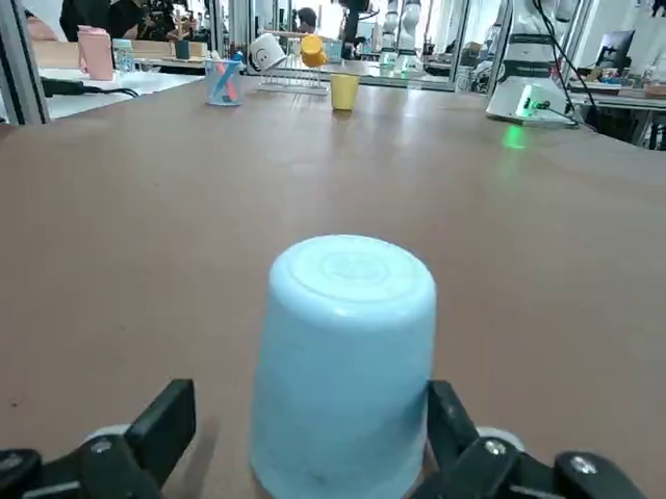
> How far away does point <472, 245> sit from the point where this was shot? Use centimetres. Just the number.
35.6
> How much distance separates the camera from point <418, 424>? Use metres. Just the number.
0.139
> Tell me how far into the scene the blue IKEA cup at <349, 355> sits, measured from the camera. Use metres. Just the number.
0.113
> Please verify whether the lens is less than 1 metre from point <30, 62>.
yep
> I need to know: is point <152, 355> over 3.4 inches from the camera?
yep
